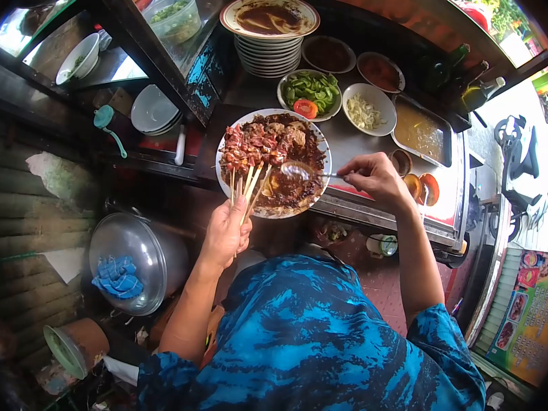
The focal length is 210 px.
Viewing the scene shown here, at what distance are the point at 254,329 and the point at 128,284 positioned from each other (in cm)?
45.7

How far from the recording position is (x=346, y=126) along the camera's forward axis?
0.54m

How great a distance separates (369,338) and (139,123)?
0.63 m

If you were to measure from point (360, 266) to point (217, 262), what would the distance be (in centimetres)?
124.7

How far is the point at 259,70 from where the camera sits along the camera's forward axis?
445 millimetres

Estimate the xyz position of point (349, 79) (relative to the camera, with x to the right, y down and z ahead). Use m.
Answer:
(0.203, -0.337, 0.462)

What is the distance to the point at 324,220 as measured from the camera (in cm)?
111.9

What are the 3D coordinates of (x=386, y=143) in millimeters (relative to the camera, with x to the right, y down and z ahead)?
(310, -172, 504)

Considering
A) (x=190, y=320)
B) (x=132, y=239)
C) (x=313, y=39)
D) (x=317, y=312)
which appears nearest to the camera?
(x=317, y=312)

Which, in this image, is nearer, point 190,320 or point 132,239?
point 190,320

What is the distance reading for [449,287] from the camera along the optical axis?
127.6 cm

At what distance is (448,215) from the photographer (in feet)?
1.62

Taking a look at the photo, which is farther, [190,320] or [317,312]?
[190,320]

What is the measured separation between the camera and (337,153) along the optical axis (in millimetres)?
543

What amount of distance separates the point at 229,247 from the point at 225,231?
26 millimetres

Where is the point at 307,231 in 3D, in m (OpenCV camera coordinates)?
(0.192, 0.147, 1.198)

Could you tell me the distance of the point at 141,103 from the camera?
444 mm

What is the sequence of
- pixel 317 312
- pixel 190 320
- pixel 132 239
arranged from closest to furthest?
pixel 317 312
pixel 190 320
pixel 132 239

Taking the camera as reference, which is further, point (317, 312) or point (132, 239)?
point (132, 239)

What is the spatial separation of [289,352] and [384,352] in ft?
0.36

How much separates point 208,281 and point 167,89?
327mm

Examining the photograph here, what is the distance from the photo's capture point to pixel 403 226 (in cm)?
31.0

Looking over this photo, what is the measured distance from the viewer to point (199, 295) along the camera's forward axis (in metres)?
0.30
